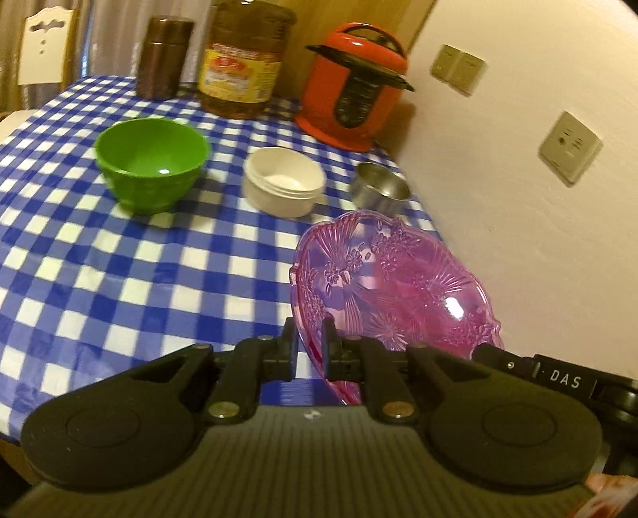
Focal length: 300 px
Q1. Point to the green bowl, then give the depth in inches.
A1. (154, 161), 14.4 inches

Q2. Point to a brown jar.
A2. (164, 56)

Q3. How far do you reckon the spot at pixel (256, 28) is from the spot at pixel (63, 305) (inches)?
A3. 21.6 inches

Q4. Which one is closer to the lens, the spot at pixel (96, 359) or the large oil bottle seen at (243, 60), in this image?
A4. The spot at pixel (96, 359)

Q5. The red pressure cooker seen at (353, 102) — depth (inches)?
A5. 21.5 inches

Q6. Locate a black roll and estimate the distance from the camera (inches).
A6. I'd need a view that shows the black roll, and this one doesn't.

